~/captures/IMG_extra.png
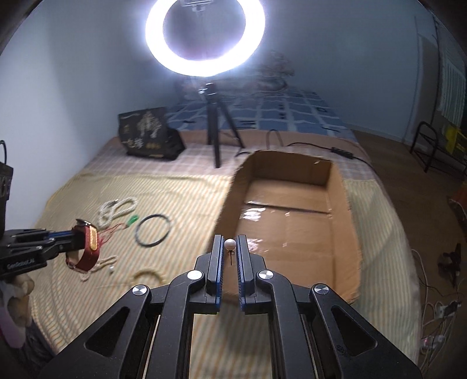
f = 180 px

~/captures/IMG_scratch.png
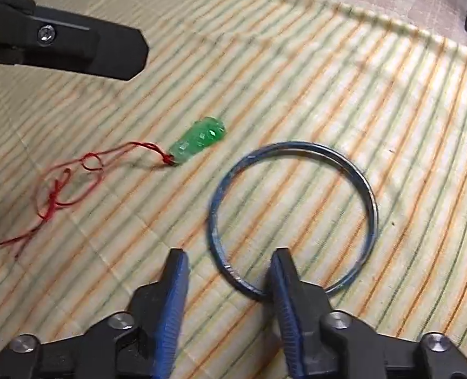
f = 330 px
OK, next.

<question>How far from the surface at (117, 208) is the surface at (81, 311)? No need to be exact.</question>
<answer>51 mm</answer>
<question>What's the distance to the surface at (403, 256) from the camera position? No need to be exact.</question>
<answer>121 mm</answer>
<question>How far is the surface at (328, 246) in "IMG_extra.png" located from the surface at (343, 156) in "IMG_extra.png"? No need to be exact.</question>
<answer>314 mm</answer>
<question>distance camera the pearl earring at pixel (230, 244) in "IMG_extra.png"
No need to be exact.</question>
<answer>125 mm</answer>
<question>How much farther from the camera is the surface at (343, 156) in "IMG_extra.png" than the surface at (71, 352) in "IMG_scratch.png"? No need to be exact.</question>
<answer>352 mm</answer>
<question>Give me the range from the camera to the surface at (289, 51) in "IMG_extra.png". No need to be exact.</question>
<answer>1086 mm</answer>
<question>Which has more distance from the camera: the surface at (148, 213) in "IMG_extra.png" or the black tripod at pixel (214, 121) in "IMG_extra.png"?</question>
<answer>the black tripod at pixel (214, 121) in "IMG_extra.png"</answer>
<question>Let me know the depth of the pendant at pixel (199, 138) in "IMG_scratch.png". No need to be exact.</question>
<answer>160 mm</answer>
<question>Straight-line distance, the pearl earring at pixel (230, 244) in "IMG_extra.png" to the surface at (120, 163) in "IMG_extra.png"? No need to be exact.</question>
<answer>538 mm</answer>
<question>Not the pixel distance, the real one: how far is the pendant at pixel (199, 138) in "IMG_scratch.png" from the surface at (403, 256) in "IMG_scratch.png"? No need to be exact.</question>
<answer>108 mm</answer>
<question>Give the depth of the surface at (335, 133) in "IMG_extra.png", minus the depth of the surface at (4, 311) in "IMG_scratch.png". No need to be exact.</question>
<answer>439 mm</answer>
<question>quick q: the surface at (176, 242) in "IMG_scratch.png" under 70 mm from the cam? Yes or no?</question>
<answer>no</answer>
